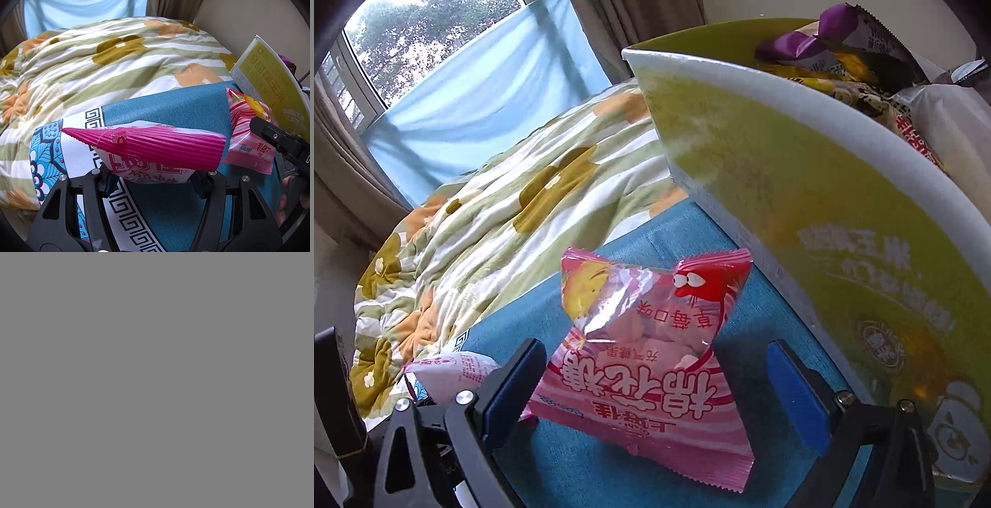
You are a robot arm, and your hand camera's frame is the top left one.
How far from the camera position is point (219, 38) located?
80.8cm

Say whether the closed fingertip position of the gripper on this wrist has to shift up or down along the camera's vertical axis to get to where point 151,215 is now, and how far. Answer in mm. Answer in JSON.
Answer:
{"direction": "down", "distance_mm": 66}

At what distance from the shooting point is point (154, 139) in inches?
2.48

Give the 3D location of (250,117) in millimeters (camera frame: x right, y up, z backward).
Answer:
(116, 1, -111)

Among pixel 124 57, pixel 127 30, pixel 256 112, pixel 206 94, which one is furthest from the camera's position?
pixel 127 30

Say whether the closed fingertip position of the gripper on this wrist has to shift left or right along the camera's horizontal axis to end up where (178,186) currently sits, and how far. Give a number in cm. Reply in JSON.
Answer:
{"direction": "right", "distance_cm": 2.5}

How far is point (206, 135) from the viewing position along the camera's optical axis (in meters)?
0.062

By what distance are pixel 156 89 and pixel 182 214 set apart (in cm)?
34.9

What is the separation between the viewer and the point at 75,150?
4.26 inches

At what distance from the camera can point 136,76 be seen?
0.378 m

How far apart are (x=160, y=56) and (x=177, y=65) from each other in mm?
79

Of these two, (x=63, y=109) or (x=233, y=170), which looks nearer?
(x=233, y=170)

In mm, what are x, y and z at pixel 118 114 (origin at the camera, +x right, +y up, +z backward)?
(-46, 5, -145)

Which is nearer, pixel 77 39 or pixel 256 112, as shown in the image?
pixel 256 112

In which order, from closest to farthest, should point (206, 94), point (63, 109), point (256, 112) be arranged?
1. point (256, 112)
2. point (206, 94)
3. point (63, 109)

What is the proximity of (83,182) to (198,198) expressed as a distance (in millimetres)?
118

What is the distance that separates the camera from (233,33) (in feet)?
2.150

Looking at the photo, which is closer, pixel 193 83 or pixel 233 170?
pixel 233 170

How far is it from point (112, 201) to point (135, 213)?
0.026m

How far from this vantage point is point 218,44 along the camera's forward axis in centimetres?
69.6

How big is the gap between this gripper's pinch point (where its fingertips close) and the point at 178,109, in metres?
0.063

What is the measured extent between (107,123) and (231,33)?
1.158 metres

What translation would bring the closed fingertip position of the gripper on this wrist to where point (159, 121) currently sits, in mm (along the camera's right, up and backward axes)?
(6, 31, -16)

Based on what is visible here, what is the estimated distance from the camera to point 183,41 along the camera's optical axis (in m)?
0.601

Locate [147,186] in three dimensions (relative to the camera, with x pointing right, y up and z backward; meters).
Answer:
(-0.008, -0.070, -0.107)

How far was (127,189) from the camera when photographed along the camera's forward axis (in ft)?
0.338

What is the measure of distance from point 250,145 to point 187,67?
46.4 cm
